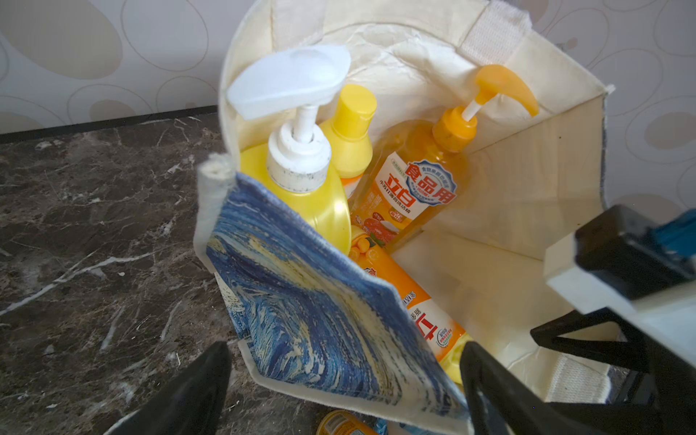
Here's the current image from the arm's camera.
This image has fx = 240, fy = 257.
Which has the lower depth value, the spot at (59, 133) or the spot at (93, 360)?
the spot at (93, 360)
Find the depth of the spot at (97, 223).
approx. 31 centimeters
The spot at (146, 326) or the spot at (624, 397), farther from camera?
the spot at (624, 397)
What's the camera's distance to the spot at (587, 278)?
approx. 12 centimeters
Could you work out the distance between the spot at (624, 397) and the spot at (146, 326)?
approx. 72 centimeters
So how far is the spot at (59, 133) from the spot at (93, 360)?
approx. 30 centimeters
